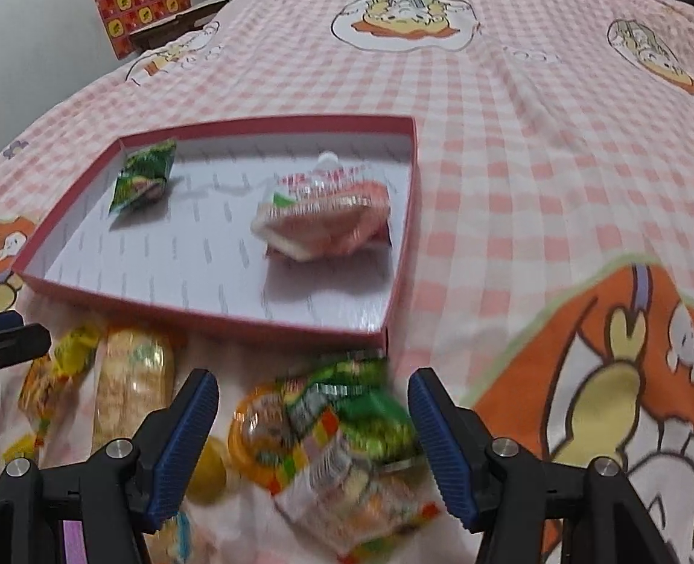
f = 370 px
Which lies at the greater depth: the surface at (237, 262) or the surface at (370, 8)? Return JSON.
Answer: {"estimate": "surface at (370, 8)"}
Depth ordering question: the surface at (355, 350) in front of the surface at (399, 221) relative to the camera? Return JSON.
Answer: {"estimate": true}
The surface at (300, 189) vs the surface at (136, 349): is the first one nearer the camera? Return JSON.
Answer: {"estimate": false}
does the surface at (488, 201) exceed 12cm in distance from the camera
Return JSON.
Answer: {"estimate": true}
